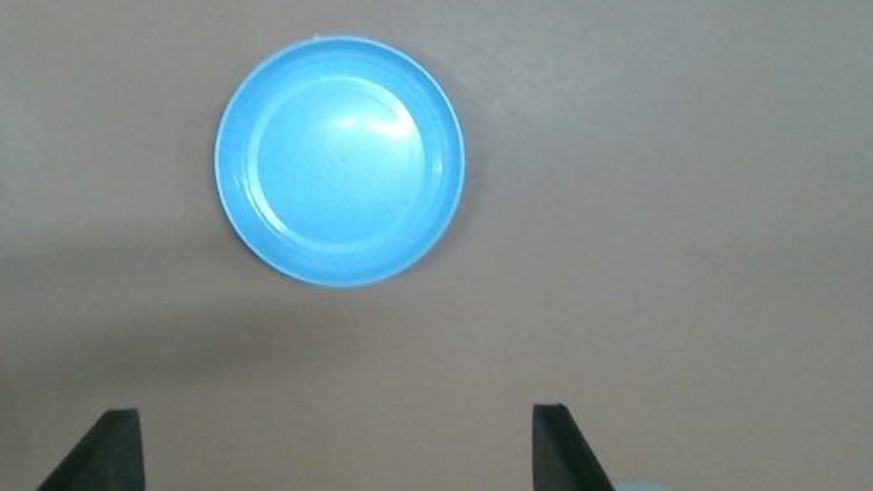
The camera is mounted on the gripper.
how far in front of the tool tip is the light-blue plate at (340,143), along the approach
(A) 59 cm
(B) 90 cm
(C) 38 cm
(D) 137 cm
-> (C)
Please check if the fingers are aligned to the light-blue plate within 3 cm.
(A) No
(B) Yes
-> (A)
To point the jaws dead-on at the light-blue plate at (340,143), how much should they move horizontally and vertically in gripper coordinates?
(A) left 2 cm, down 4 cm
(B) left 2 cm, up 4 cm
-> (B)
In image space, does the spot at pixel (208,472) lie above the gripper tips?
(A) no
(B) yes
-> (A)
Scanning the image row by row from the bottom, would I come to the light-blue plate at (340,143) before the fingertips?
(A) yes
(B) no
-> (B)
